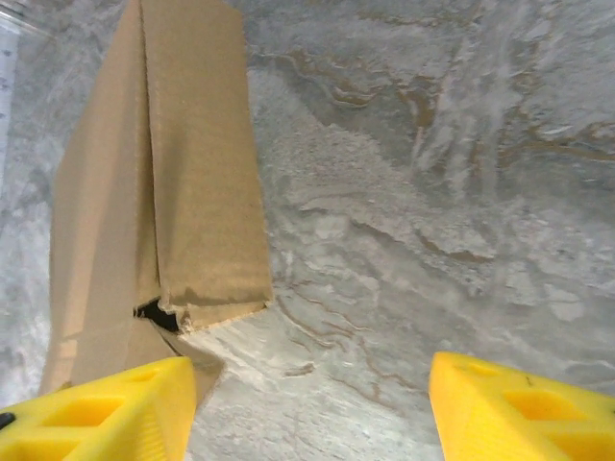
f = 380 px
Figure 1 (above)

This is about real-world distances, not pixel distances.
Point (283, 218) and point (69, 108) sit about forty-two centimetres from each other.
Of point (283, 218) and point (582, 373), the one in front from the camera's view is point (582, 373).
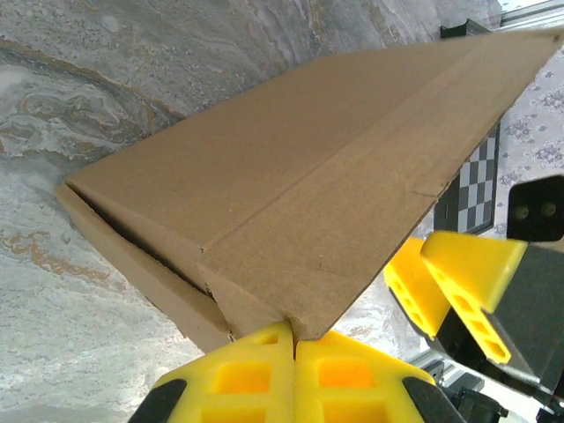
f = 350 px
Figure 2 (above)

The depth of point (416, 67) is twenty-one centimetres.
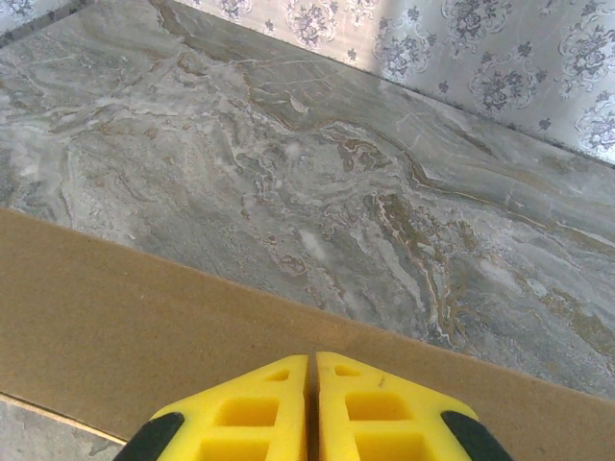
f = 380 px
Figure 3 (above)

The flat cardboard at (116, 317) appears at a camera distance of twelve centimetres.
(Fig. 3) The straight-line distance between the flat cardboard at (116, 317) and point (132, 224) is twenty-one centimetres.
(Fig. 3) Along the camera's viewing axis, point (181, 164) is thirty-five centimetres out.
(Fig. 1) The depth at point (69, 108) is fifty centimetres.
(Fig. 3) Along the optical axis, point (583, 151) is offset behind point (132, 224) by ten centimetres.
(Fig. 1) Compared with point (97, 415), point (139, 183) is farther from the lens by seven centimetres.
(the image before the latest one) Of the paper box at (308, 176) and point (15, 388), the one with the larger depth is point (15, 388).
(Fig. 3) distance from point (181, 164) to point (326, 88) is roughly nineteen centimetres
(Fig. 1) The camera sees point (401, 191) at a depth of twenty-one centimetres.
